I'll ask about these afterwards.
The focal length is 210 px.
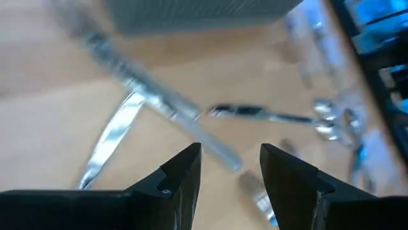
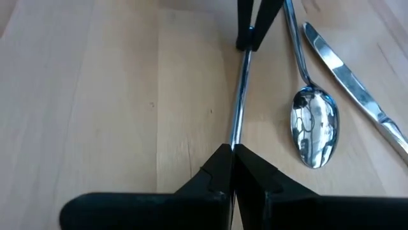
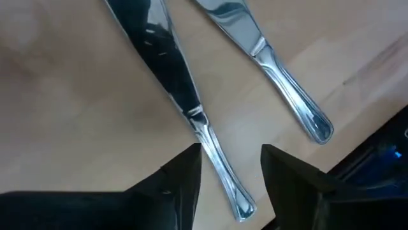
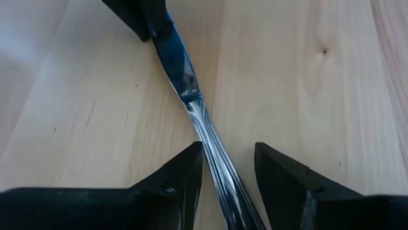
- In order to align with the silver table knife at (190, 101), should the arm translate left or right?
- left
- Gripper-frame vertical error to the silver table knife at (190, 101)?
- 0.023 metres up
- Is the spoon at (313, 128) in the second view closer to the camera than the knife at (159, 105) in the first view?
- yes
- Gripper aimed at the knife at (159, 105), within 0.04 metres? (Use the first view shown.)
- no
